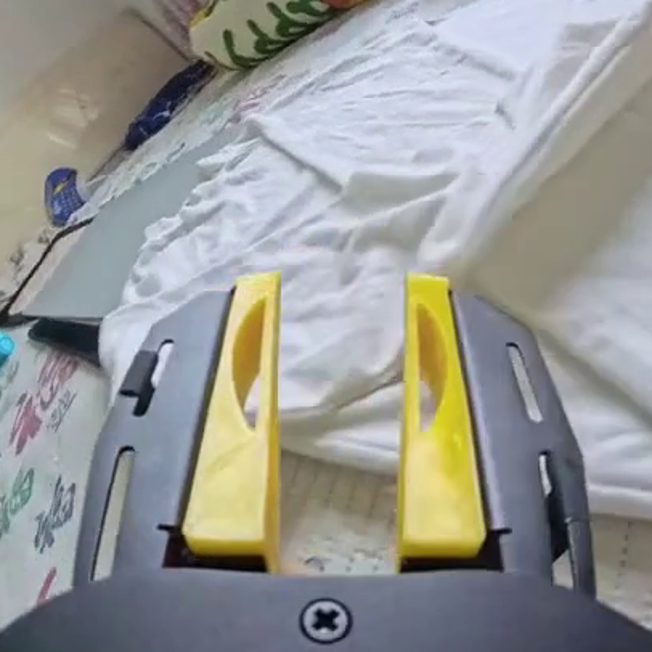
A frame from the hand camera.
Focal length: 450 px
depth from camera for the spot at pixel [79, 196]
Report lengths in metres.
About 2.154m.

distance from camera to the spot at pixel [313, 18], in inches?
The depth is 50.3in.

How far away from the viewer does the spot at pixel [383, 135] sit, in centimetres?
About 45.3cm from the camera.

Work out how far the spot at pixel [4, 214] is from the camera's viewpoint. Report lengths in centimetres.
About 203.3cm.

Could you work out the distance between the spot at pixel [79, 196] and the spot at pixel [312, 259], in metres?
My estimate is 2.296m.

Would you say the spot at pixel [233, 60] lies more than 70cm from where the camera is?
Yep.

